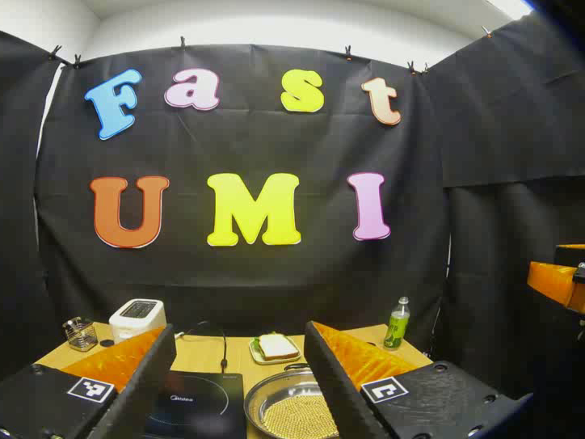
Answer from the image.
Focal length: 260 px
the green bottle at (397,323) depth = 62.6 cm.
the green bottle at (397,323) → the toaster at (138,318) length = 68.9 cm.
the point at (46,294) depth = 56.9 cm.
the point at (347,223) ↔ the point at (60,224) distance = 104.8 cm.
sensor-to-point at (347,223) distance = 92.4 cm.
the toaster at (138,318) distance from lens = 52.4 cm.
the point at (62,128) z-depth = 63.9 cm.
